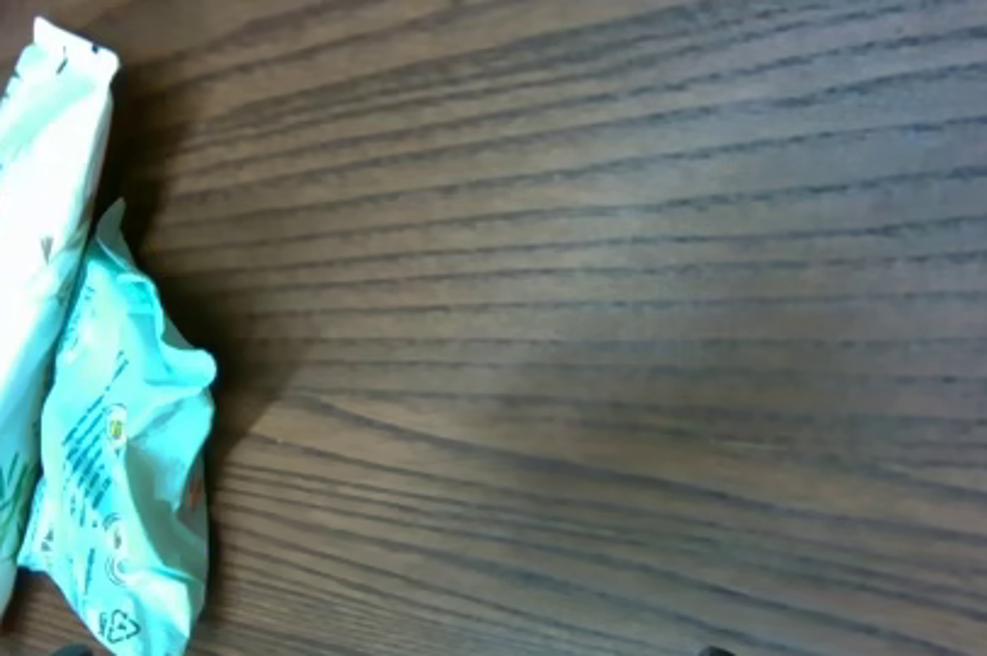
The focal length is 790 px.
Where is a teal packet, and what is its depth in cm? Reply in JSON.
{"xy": [115, 540], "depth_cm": 20.8}
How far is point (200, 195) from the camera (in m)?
0.22
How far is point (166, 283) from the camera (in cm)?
23.3
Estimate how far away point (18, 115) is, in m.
0.20
